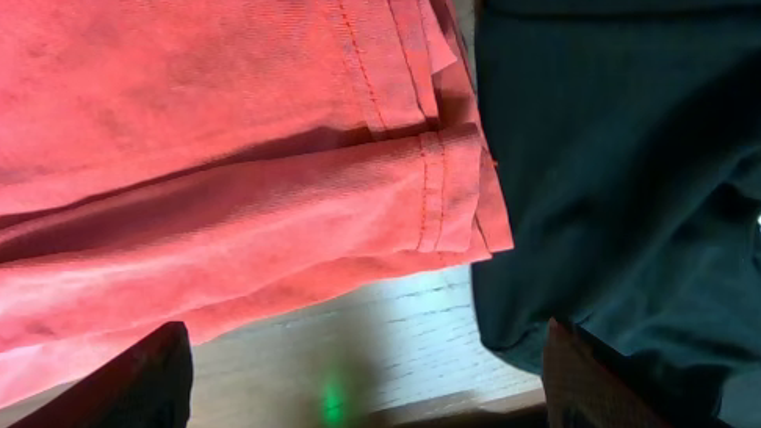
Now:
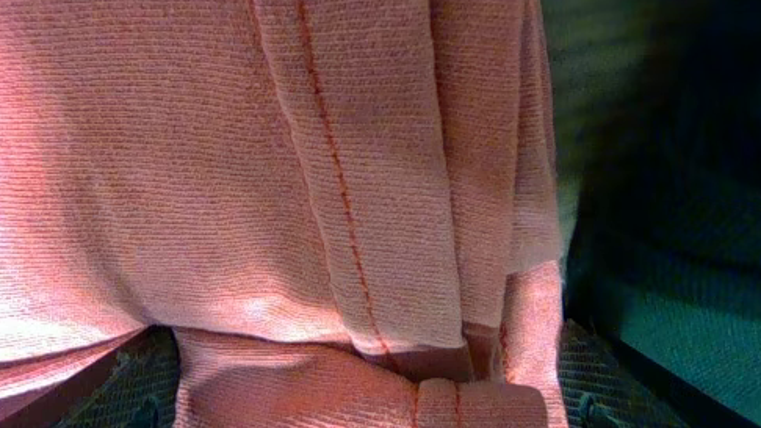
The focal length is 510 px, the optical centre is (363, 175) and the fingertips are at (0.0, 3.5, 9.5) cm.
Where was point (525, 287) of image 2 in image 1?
[444, 80]
